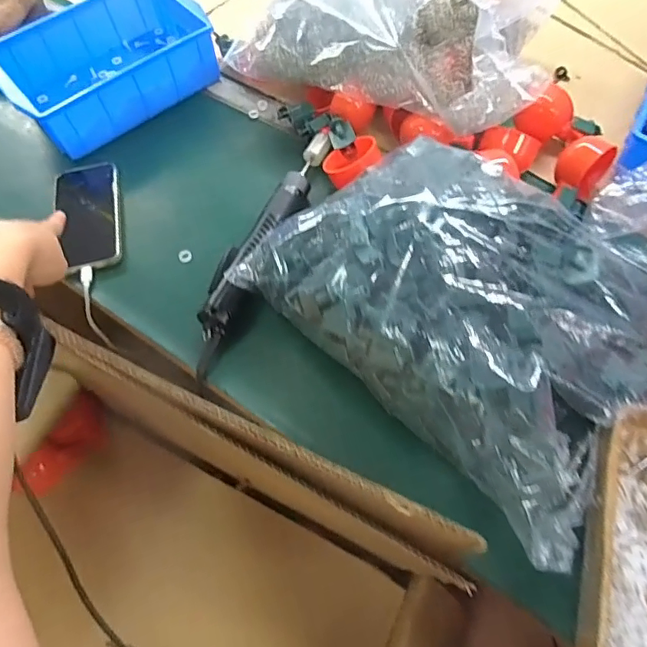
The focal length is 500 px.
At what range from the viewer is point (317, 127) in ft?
1.913

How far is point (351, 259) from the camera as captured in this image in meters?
0.422

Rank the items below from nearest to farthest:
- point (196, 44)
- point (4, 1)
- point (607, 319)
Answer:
point (607, 319), point (196, 44), point (4, 1)

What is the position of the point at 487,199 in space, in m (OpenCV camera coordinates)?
(0.136, -0.104, 0.411)

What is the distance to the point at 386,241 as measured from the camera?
42.5cm

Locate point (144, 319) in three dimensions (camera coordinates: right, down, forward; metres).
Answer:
(-0.188, -0.006, 0.526)

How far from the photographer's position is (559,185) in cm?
52.7

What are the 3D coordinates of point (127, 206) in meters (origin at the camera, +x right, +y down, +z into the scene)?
(-0.229, -0.138, 0.580)

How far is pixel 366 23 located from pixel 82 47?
409mm

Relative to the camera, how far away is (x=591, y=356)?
0.396 meters

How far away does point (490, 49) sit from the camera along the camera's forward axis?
51.6 centimetres

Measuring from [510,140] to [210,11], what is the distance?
514 mm

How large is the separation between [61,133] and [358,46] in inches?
13.98

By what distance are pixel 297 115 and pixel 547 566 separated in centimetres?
51.6

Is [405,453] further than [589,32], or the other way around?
[589,32]

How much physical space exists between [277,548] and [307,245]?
31.3cm

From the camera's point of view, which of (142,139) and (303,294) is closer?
(303,294)

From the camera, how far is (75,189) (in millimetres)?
605

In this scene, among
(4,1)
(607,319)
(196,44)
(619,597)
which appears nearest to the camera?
(619,597)

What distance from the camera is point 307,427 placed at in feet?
1.503

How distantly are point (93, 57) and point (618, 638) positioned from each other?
86.3cm

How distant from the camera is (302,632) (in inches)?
19.55

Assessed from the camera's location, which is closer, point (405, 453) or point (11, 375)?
point (11, 375)
